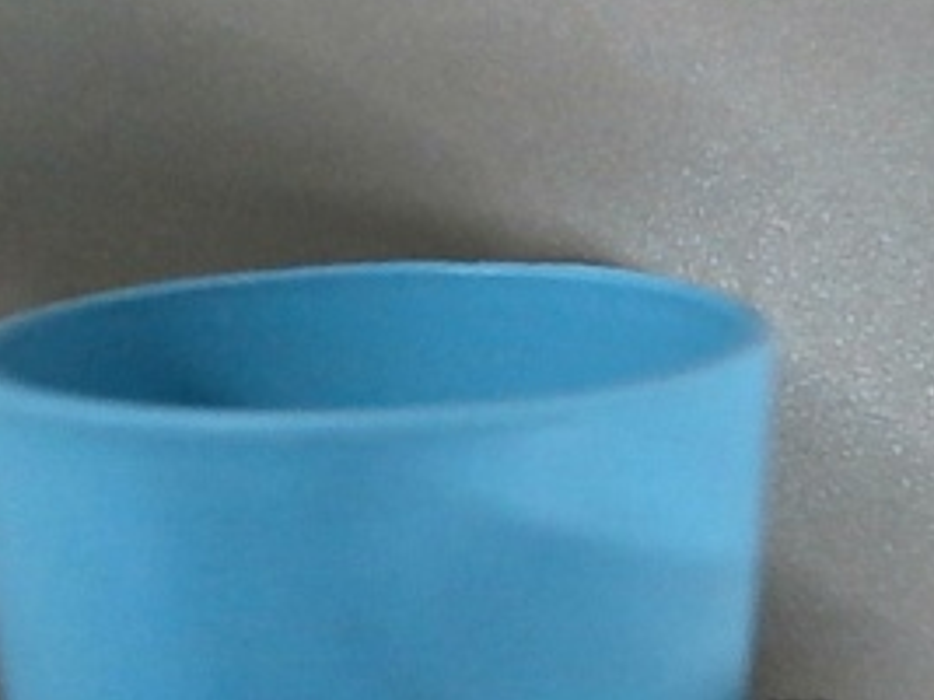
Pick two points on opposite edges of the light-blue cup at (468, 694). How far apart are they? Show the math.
Real span ≈ 7.2 cm
Edges: (1, 694), (743, 694)
Span in the image = 743 − 1 = 742 px
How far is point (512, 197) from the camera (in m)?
0.17
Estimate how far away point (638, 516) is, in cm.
11.7
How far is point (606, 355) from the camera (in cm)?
16.7
